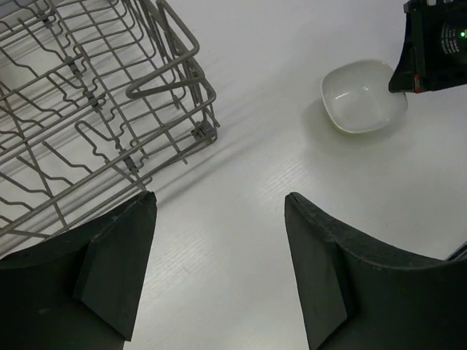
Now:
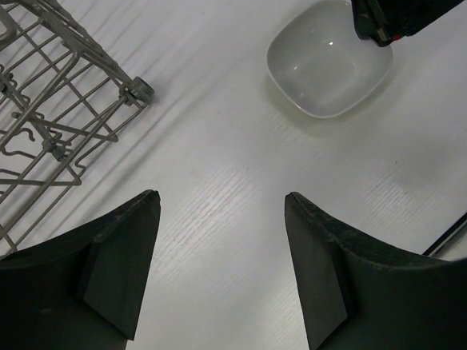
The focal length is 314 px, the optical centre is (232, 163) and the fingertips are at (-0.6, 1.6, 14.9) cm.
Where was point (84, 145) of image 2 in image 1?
[154, 160]
